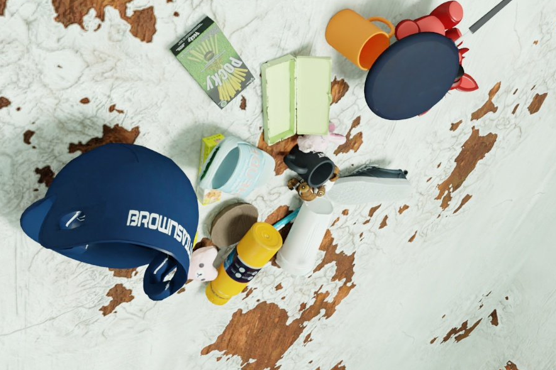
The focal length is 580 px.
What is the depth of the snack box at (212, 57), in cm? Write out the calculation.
Edges: (188, 31), (240, 92)
True size across the line of sight ≈ 13.2 cm
Apparent size = √((240 - 188)² + (92 - 31)²) = 80 px
Distance from the camera = focal length × true size / apparent size = 580 × 13.2 / 80 = 95.7 cm
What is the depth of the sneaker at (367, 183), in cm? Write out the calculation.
Edges: (325, 192), (410, 184)
True size across the line of sight ≈ 21.2 cm
Apparent size = √((410 - 325)² + (192 - 184)²) = 85 px
Distance from the camera = focal length × true size / apparent size = 580 × 21.2 / 85 = 144.7 cm
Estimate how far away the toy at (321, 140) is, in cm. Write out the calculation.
Edges: (302, 151), (342, 134)
True size across the line of sight ≈ 9.1 cm
Apparent size = √((342 - 302)² + (151 - 134)²) = 43 px
Distance from the camera = focal length × true size / apparent size = 580 × 9.1 / 43 = 122.7 cm
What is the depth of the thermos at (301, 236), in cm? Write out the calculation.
Edges: (326, 199), (289, 273)
True size across the line of sight ≈ 20.0 cm
Apparent size = √((326 - 289)² + (273 - 199)²) = 83 px
Distance from the camera = focal length × true size / apparent size = 580 × 20.0 / 83 = 139.8 cm
